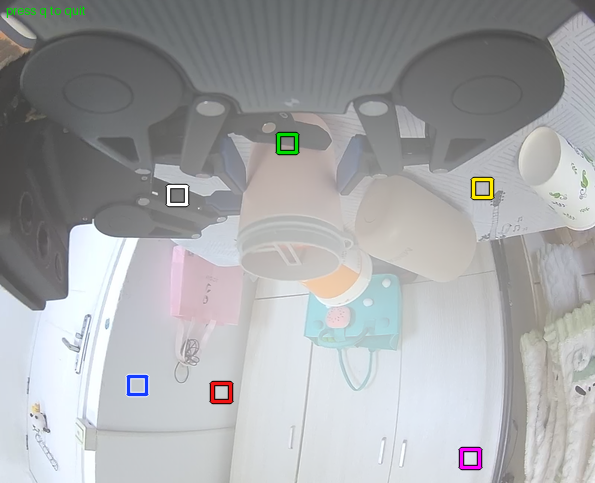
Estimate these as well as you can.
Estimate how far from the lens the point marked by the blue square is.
732 mm
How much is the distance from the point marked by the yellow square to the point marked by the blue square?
997 mm
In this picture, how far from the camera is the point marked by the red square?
1071 mm
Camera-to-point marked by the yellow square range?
219 mm
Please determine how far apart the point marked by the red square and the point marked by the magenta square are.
1004 mm
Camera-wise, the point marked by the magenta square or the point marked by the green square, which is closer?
the point marked by the green square
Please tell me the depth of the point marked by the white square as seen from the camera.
167 mm
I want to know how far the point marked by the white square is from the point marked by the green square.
81 mm
